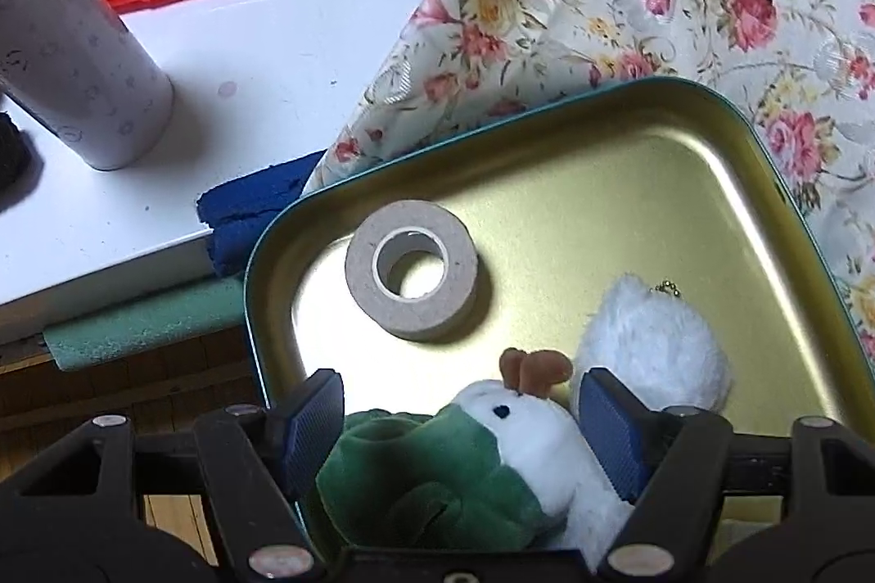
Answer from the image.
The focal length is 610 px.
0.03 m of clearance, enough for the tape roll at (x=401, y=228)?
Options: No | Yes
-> No
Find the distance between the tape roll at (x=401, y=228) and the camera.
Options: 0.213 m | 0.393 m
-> 0.213 m
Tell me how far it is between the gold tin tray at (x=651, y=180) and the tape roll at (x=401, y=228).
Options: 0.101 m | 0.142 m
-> 0.101 m
